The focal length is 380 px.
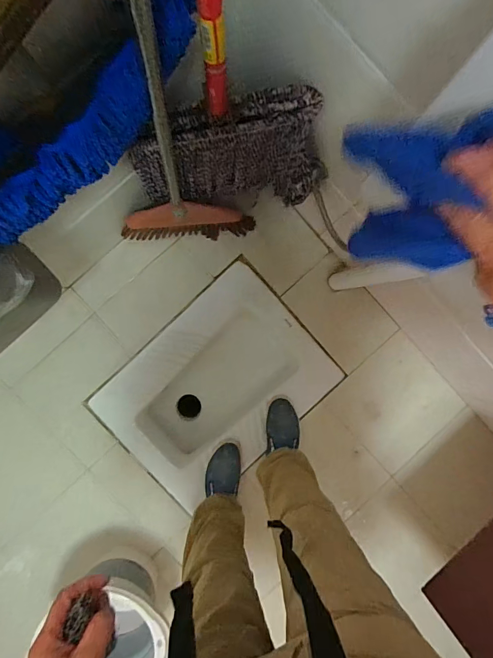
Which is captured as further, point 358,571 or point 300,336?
point 300,336

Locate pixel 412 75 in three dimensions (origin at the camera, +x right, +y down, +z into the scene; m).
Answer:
(0.201, -0.307, 0.463)

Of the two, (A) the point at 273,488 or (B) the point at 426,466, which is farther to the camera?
(B) the point at 426,466

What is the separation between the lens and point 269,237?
1.046 meters

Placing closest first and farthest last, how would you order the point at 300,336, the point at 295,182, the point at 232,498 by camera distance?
the point at 295,182 → the point at 232,498 → the point at 300,336

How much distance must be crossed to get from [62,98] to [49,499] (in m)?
1.024

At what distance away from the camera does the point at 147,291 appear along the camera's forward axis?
103.5 cm

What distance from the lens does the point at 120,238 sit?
3.169 feet

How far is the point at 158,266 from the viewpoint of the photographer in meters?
1.025

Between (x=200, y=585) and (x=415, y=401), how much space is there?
78.5 centimetres

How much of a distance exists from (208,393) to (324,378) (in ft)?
1.202

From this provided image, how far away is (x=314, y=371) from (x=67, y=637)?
2.762ft

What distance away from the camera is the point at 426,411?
3.697 feet

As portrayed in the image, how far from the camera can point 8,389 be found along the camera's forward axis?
3.002ft

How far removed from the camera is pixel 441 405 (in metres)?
1.133

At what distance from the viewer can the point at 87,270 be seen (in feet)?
3.052

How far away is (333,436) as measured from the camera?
1.094 meters

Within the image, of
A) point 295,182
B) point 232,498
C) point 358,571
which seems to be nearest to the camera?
point 358,571

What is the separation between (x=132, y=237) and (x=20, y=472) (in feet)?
2.339

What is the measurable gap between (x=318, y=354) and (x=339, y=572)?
0.612 m

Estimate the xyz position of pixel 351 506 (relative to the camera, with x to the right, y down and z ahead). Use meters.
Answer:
(0.296, 0.502, 1.077)

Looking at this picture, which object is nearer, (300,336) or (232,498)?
(232,498)

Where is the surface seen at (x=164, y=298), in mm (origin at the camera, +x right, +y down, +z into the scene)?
(-226, -85, 1057)
